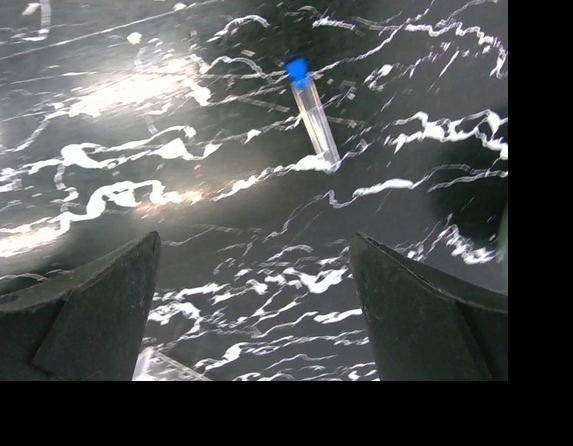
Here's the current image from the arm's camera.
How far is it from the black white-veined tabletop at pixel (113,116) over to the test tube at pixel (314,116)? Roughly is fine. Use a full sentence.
Taking depth into account, the black white-veined tabletop at pixel (113,116) and the test tube at pixel (314,116) are 6 inches apart.
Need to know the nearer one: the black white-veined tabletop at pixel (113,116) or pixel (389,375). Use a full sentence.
Weighing the black white-veined tabletop at pixel (113,116) against pixel (389,375) for camera distance, the nearer is pixel (389,375).
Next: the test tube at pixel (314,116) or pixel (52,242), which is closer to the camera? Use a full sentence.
Checking the test tube at pixel (314,116) against pixel (52,242), the one with less depth is the test tube at pixel (314,116).
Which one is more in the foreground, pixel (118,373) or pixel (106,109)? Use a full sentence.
In this photo, of pixel (118,373) and pixel (106,109), the one closer to the camera is pixel (118,373).
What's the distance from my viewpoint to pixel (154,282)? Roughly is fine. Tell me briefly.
Pixel (154,282) is at a depth of 5 inches.
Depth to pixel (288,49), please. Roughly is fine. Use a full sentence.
The distance from the camera to pixel (288,49) comes out to 9 inches.
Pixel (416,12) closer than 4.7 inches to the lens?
No
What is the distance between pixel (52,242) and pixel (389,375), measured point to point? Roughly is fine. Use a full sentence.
The segment joining pixel (52,242) and pixel (389,375) has a length of 12 inches.
